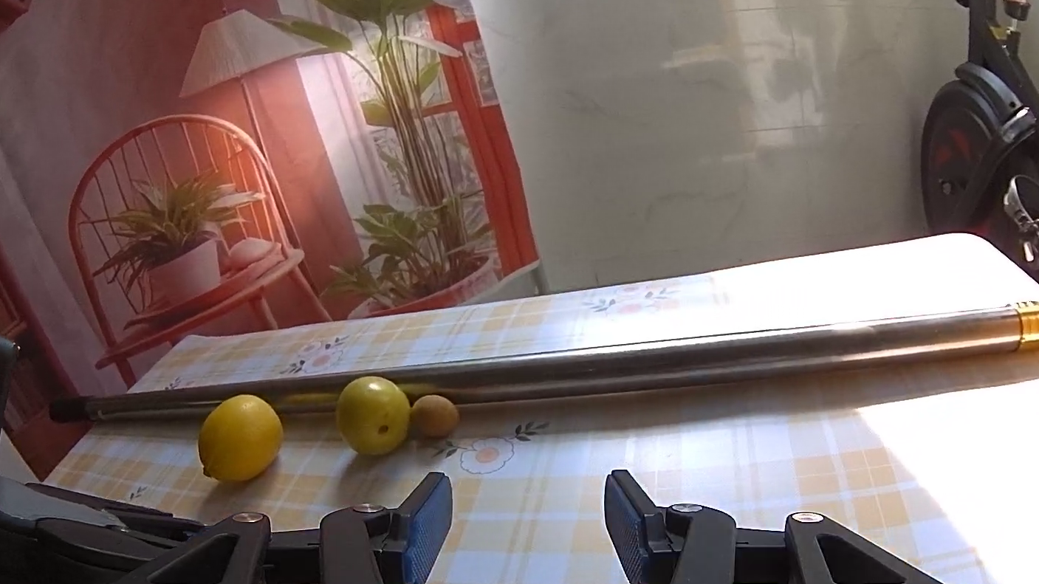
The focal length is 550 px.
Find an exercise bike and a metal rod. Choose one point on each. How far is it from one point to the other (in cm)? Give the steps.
Exercise bike: pixel (969, 159), depth ≈ 77.7 cm
Metal rod: pixel (719, 359), depth ≈ 29.3 cm
Difference in the image plane ≈ 85.8 cm
Depth difference = 77.7 − 29.3 = 48.4 cm
Total distance = √(difference in the image plane² + depth difference²) = √(85.8² + 48.4²) = 98.5 cm
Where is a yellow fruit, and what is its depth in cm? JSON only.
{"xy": [239, 442], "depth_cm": 31.9}
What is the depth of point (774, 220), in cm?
130.2
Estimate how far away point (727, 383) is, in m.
0.30
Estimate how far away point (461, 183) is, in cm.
110.5
